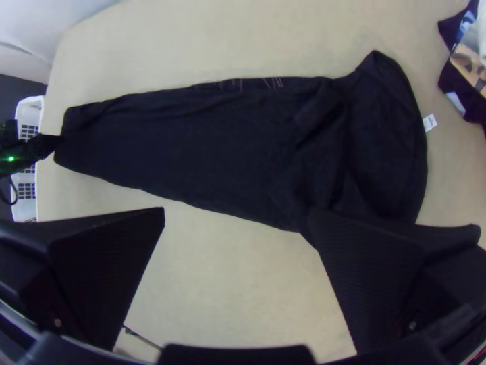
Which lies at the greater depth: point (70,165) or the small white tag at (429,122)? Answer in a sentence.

Of the two, point (70,165) and the small white tag at (429,122), the farther is point (70,165).

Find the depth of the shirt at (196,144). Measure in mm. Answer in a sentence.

Along the camera's viewing axis, the shirt at (196,144) is 312 mm out.

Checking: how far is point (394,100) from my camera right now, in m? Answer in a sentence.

From where the picture was taken, point (394,100) is about 0.198 m away.

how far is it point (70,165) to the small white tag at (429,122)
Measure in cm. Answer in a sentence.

The vector from point (70,165) to the small white tag at (429,122) has a length of 65.7 cm.

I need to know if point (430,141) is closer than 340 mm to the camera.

yes

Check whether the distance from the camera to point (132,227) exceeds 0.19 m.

no

